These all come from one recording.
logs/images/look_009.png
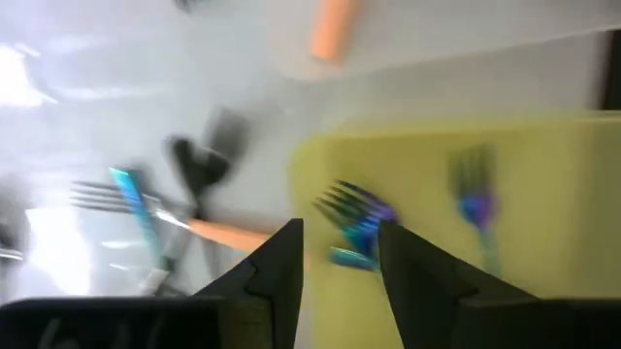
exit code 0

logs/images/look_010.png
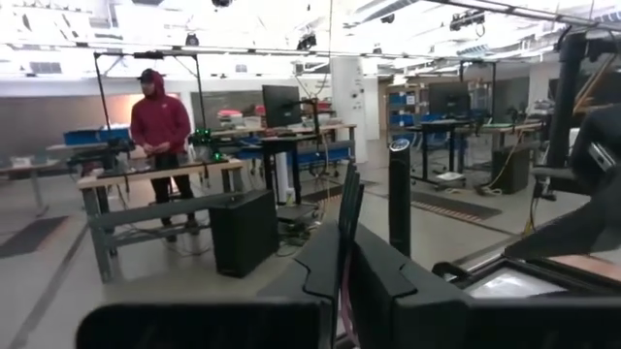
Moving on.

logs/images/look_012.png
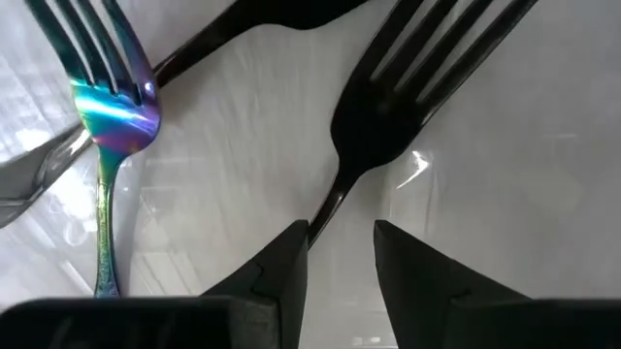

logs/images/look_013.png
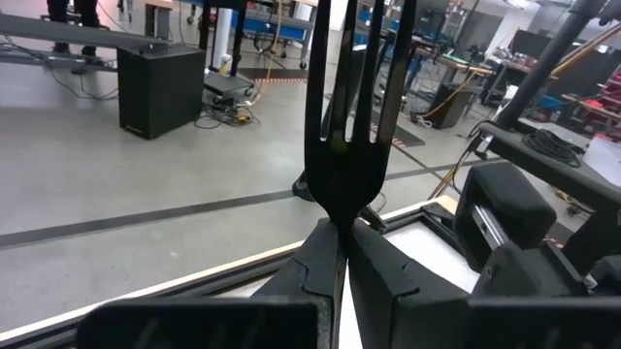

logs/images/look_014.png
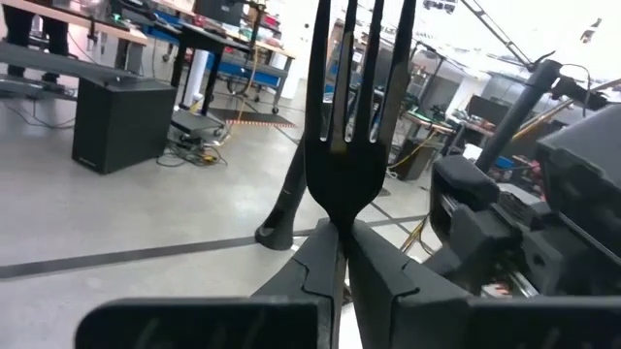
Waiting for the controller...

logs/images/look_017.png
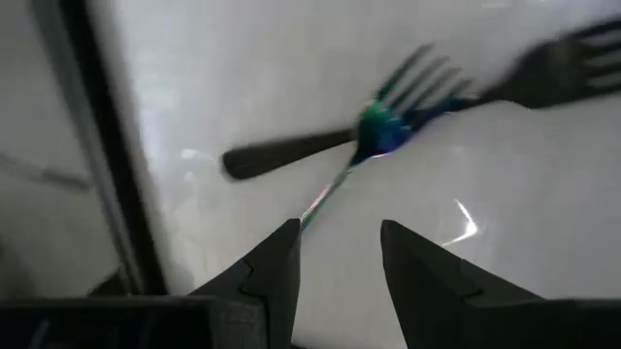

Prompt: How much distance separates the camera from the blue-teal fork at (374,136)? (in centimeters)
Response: ~14.2cm

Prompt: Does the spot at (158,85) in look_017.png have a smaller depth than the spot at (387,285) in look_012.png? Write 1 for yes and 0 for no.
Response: 0

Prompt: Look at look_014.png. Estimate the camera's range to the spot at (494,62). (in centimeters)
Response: ~440.8cm

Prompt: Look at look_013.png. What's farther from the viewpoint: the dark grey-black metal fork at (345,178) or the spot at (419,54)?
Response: the spot at (419,54)

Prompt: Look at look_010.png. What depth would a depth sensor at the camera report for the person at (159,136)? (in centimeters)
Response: ~301.1cm

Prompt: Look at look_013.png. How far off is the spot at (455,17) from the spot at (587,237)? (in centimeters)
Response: ~439.1cm

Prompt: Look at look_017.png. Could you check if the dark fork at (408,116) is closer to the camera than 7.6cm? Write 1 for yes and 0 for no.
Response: 0

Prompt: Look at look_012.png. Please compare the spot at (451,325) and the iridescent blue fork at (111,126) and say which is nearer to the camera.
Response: the spot at (451,325)

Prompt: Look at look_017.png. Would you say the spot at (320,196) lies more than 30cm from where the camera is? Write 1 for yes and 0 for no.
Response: 0

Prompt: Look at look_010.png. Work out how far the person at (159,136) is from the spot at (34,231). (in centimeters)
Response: ~219.8cm

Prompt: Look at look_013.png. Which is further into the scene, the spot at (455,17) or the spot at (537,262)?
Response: the spot at (455,17)

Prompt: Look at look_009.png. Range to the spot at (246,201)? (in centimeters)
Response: ~24.4cm

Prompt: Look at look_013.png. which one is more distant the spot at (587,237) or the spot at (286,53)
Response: the spot at (286,53)

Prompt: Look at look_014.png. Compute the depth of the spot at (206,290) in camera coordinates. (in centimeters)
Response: ~148.0cm

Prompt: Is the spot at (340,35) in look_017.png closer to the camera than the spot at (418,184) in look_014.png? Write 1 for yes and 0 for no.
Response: 1

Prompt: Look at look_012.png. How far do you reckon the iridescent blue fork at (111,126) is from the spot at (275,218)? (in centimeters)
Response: ~5.7cm

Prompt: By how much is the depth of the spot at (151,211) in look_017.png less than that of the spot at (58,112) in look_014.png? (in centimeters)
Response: 223.1cm

